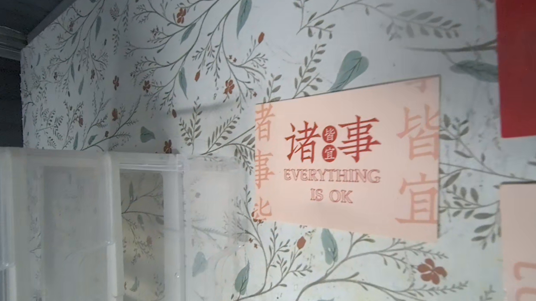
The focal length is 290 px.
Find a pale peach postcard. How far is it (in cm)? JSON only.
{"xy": [346, 149], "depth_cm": 20.8}
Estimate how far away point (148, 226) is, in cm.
35.0
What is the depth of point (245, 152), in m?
0.262
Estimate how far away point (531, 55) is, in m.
0.149
